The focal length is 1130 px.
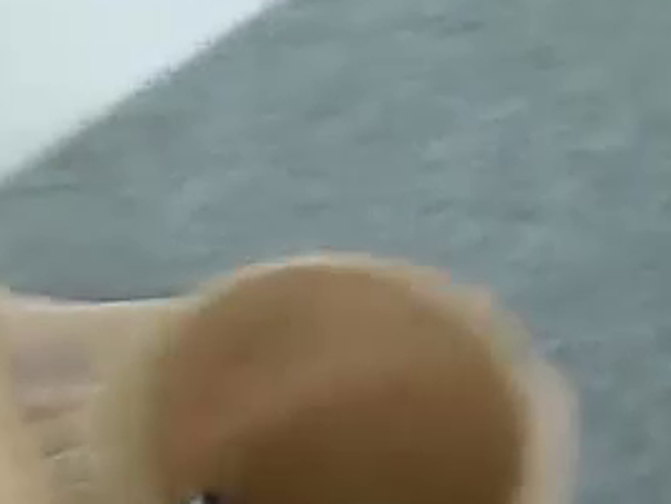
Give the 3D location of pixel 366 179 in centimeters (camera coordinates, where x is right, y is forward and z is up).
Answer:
(1.4, 49.2, 3.1)

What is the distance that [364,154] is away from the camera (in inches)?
19.78

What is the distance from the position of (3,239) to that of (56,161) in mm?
47

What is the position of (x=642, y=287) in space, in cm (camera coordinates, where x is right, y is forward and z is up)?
(12.1, 44.6, -1.4)

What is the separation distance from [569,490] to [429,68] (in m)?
0.225

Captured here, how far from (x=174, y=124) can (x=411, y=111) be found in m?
0.109

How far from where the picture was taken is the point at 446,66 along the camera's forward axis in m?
0.537

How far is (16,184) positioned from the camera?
0.506m

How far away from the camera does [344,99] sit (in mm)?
527

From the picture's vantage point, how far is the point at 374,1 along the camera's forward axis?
22.53 inches

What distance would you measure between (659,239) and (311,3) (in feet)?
0.715

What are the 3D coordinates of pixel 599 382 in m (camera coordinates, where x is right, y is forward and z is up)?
(0.099, 0.420, -0.049)

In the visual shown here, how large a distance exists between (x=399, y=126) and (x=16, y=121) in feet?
0.555

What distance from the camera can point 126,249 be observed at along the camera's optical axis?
476mm

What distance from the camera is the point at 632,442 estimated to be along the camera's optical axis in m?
0.403

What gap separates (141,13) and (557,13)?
0.651ft

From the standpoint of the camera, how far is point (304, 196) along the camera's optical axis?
48.9 cm

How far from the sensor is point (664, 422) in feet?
1.337
